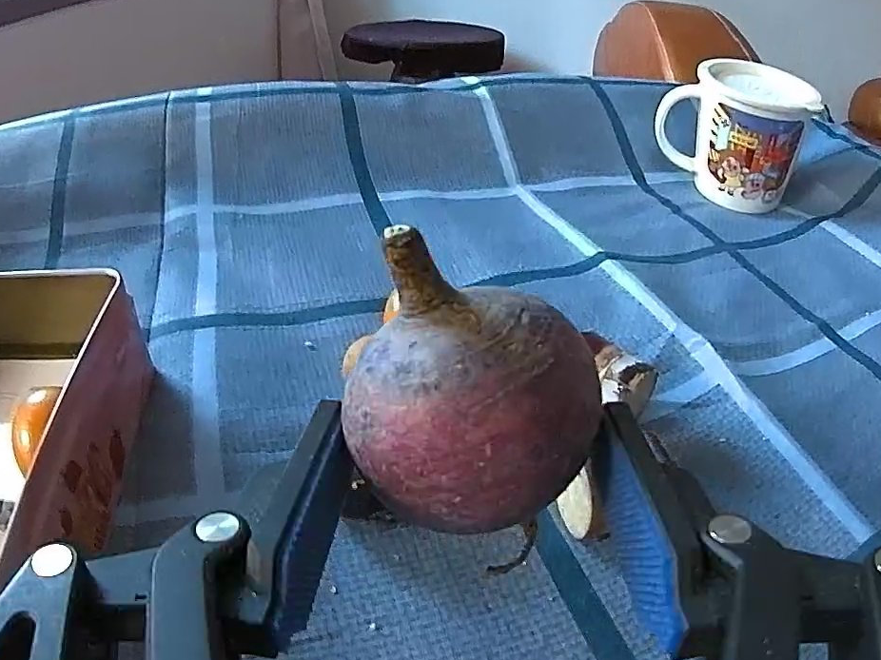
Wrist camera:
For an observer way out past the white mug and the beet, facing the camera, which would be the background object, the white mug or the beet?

the beet

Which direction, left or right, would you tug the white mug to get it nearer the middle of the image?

left

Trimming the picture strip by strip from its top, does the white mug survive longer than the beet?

no

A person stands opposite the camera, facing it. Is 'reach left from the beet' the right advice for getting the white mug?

yes

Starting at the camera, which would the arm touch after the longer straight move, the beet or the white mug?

the white mug

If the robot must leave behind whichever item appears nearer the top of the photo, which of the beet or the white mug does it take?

the beet

